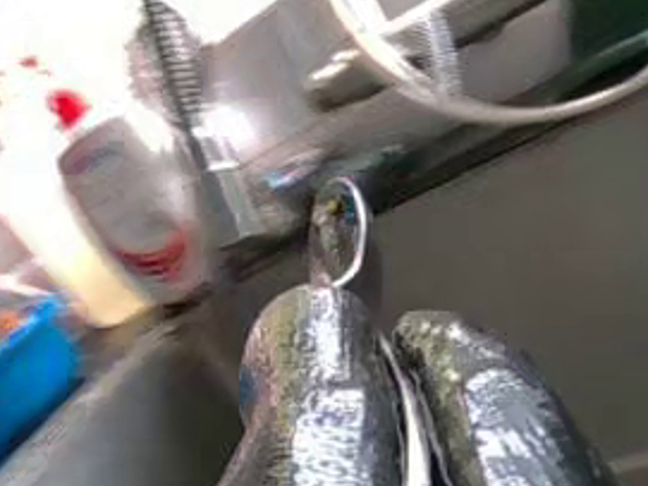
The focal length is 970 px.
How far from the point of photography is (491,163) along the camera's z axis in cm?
52.2

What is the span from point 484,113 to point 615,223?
9.5cm

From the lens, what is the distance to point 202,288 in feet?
2.145

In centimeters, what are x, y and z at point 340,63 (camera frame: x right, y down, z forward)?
(0.9, -10.1, 55.9)

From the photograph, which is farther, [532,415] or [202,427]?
[202,427]

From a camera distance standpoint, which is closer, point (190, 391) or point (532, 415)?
point (532, 415)

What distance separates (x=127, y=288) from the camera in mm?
694

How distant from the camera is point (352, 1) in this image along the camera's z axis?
54.3 cm

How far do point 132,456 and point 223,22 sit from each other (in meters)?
0.282

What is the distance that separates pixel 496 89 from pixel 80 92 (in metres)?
0.292

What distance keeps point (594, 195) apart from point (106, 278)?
1.221 ft

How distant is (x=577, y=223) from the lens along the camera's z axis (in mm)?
519

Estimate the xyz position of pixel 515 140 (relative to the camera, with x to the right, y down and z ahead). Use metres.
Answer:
(0.101, -0.054, 0.510)

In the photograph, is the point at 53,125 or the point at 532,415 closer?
the point at 532,415

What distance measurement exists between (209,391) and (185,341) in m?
0.039

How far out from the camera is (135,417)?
61.0cm

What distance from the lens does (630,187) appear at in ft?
1.633

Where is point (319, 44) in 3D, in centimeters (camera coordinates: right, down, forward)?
(-0.3, -11.8, 59.0)

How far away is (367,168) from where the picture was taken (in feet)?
1.891

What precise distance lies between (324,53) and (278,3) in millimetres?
46

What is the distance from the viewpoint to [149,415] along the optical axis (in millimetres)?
619
